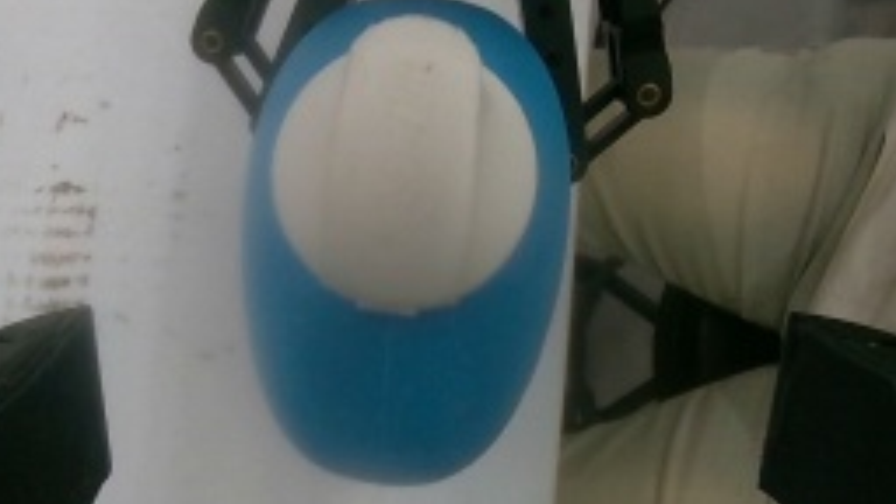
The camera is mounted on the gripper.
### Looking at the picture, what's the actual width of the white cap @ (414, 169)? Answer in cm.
About 3.7 cm across.

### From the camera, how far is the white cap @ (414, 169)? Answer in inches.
3.9 in from the camera.

